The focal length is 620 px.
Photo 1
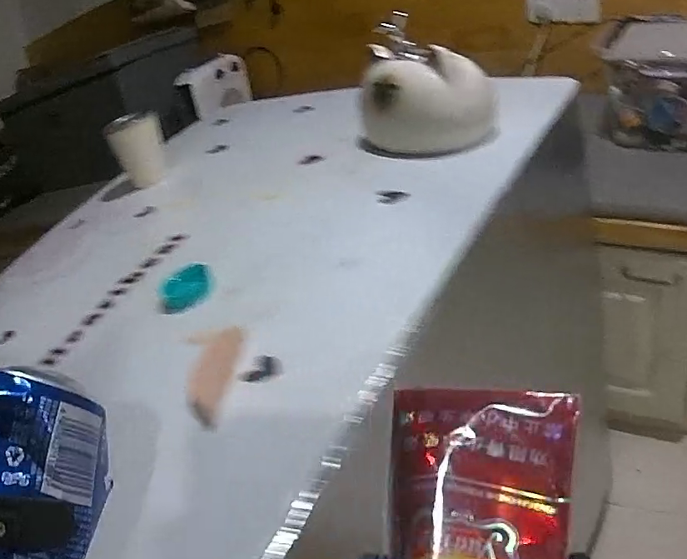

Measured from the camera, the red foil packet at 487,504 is 12.2 cm away.
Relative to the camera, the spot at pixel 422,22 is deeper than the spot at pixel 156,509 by 115.8 cm.
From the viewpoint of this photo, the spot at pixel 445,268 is 47.5 cm away.
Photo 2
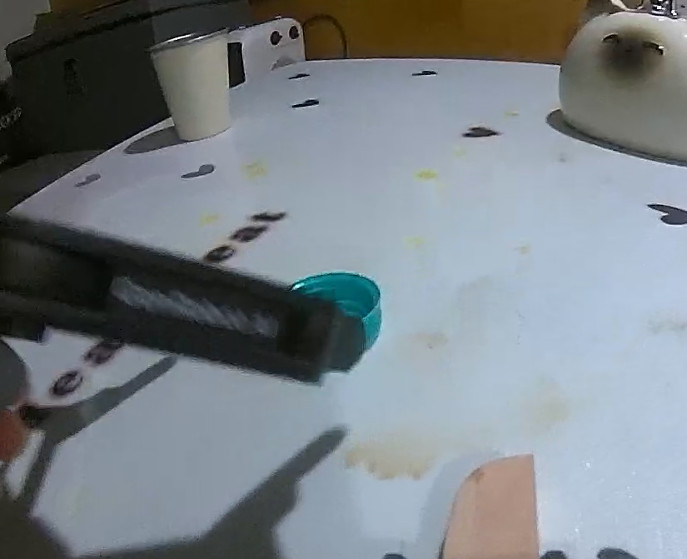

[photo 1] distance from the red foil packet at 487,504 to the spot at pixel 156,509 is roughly 28.3 cm
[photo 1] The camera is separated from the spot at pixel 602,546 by 96.7 cm.
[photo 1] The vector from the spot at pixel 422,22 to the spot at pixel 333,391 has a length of 135.2 cm.
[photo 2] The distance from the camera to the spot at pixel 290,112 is 63.2 cm.
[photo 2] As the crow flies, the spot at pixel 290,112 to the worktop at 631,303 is 45.9 cm.
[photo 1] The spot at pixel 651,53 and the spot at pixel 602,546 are 91.2 cm apart.
